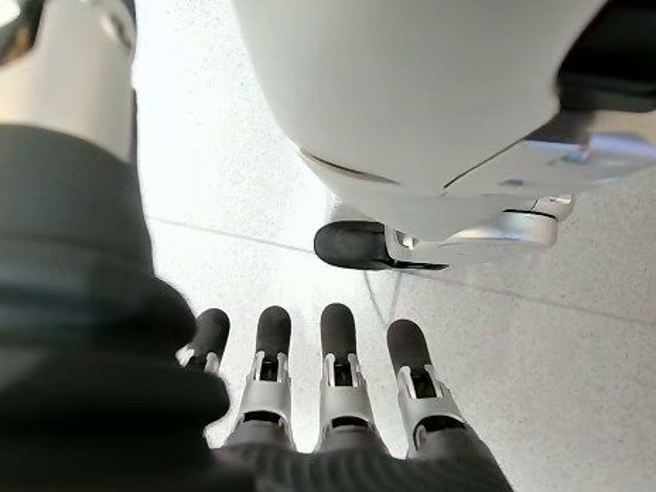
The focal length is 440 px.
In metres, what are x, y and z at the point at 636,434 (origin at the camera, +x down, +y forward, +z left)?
(0.254, 0.662, -0.413)

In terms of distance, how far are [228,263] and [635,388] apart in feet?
1.920

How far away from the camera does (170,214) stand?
655 millimetres

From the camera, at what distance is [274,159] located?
2.148ft

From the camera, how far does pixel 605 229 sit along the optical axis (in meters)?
0.648

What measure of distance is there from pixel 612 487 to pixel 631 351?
7.38 inches

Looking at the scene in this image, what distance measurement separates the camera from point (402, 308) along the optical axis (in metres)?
0.663

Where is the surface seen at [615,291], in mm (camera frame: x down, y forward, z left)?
(61, 652, -385)

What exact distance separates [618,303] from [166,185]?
65.7 centimetres

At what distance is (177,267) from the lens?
65.8 centimetres

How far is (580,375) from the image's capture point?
2.167ft

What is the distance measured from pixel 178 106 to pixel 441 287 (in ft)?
1.550

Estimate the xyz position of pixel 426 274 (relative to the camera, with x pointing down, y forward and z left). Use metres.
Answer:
(0.042, 0.659, -0.140)

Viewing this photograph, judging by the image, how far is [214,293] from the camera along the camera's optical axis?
0.661m

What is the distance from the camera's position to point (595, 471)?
66.5cm

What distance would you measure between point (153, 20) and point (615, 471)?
0.913m

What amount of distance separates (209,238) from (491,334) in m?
0.430

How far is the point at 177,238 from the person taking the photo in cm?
65.7
